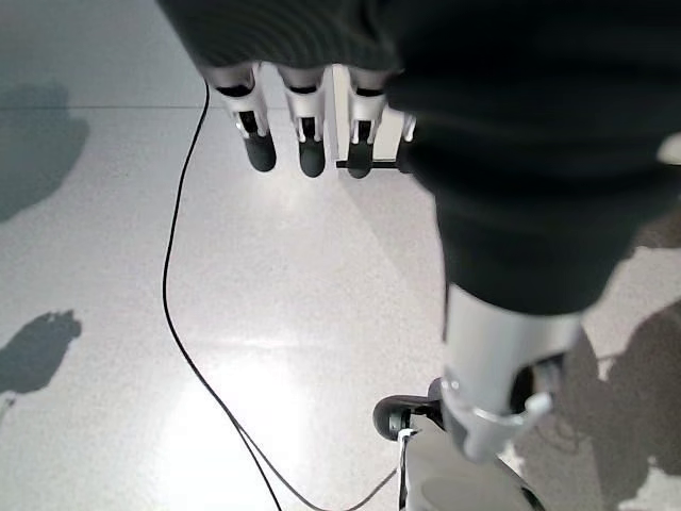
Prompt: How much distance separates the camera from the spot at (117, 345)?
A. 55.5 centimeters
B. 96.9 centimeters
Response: A. 55.5 centimeters

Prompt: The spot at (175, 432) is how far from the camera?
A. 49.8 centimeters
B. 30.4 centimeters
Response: A. 49.8 centimeters

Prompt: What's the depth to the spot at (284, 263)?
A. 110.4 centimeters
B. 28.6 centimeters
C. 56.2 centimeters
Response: C. 56.2 centimeters

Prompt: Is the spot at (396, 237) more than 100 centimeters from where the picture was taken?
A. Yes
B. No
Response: B. No

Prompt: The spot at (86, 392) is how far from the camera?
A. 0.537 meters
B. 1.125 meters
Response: A. 0.537 meters

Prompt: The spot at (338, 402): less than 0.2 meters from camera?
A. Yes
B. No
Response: B. No

